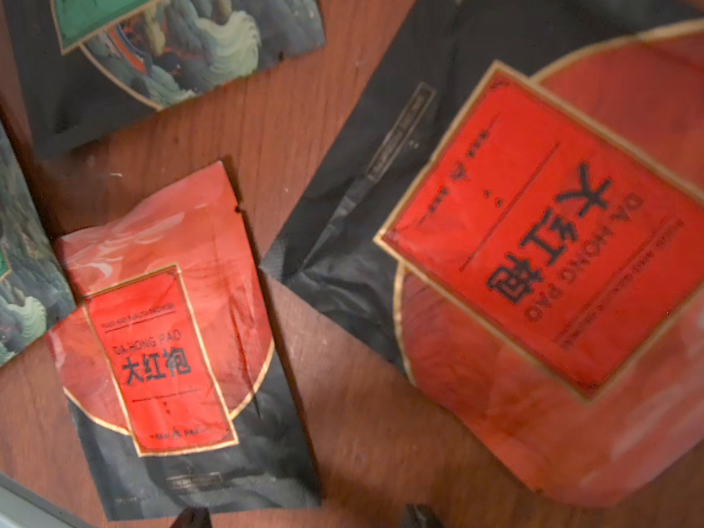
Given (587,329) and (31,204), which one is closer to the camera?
(587,329)

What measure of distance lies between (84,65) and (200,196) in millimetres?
46

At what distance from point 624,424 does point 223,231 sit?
0.096m

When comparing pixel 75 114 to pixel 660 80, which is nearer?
pixel 660 80

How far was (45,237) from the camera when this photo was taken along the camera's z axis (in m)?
0.117

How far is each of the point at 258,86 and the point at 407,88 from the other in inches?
1.36

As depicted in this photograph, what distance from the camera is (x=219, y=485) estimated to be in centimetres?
11.3

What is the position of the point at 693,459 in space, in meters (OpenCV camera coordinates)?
(0.067, 0.036, 0.087)

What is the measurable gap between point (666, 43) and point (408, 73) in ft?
0.141

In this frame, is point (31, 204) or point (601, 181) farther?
point (31, 204)

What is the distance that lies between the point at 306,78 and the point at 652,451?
102 mm

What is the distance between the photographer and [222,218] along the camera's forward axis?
0.339ft

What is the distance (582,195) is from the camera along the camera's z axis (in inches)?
3.27

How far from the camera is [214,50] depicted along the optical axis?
9.8cm

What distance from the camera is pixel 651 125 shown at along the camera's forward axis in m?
0.081

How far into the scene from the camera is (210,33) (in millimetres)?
98

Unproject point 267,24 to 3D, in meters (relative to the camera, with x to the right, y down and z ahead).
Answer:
(-0.020, -0.050, 0.095)

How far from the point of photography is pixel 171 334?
0.363 feet

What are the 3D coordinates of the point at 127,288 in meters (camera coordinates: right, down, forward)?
(-0.065, 0.007, 0.113)

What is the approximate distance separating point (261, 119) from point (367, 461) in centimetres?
8.2

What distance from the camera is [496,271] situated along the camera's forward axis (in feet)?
0.286
